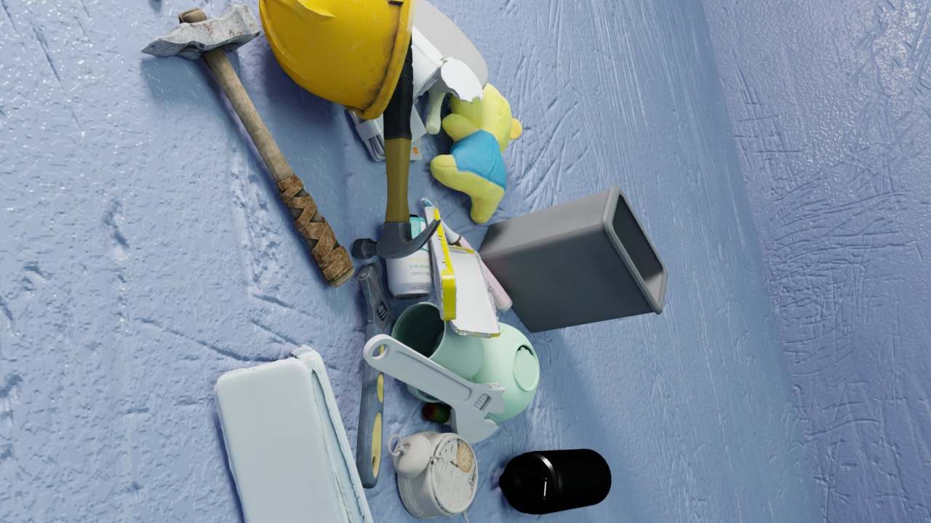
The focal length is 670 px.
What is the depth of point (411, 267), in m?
0.812
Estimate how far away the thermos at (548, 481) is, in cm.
97.0
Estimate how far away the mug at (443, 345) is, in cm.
83.2
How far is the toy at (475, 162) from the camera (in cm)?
100.9
